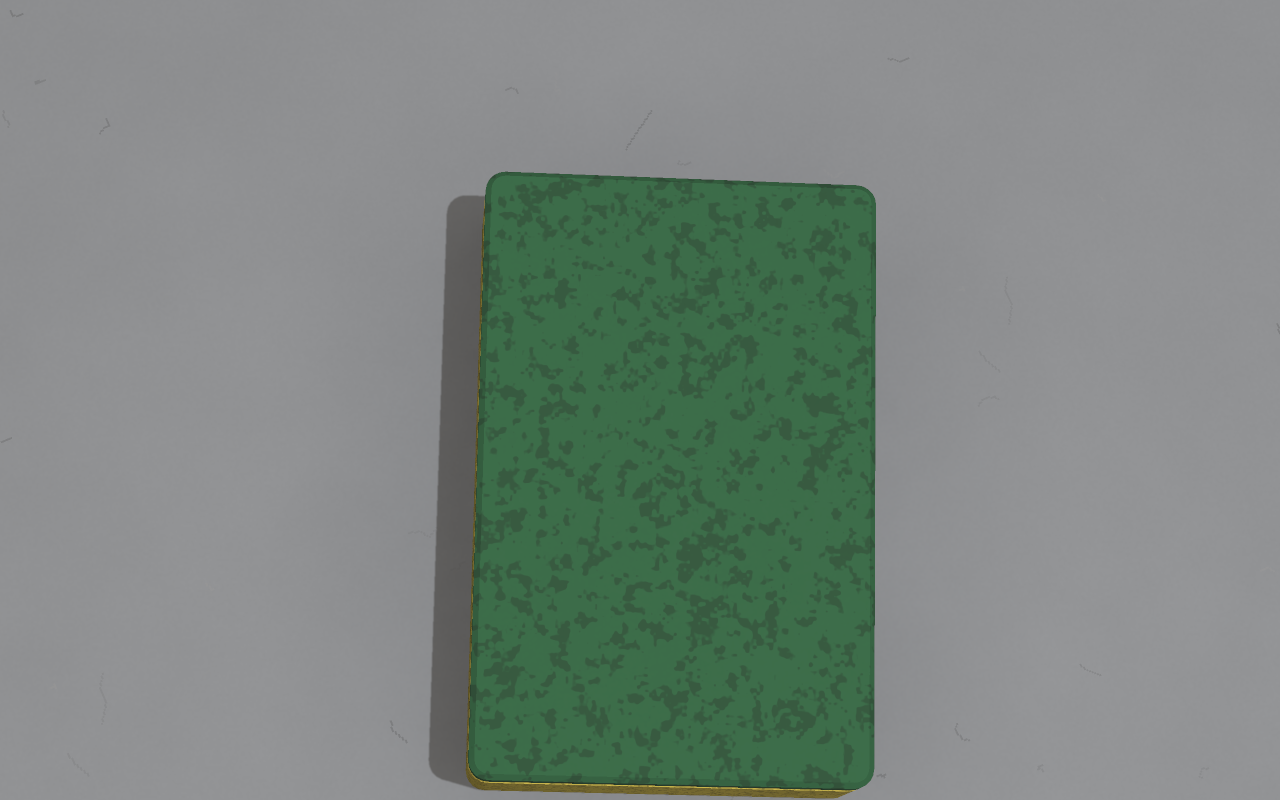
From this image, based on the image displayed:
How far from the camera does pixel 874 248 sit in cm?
51.9

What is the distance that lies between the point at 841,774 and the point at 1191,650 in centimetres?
8.1

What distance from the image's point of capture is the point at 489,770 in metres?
0.49

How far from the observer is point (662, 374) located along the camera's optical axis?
0.51 meters

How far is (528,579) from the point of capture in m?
0.50

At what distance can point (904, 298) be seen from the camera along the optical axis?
1.801 ft

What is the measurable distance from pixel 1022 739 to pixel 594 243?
4.76 inches

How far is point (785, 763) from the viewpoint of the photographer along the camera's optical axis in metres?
0.50

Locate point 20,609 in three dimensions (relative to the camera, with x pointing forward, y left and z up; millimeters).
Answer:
(525, 112, -38)

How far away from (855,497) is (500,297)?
7.1 centimetres

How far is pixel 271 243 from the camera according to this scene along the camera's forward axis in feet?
1.78

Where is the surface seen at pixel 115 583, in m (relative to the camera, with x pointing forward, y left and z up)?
(0.527, 0.095, -0.033)

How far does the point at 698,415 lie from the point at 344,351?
2.83 inches

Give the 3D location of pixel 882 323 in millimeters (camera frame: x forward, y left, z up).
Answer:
(548, -46, 14)

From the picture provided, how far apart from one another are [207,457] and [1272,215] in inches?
8.15

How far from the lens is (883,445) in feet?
1.78

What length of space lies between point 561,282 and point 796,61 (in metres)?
0.08

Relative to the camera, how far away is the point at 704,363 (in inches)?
20.16
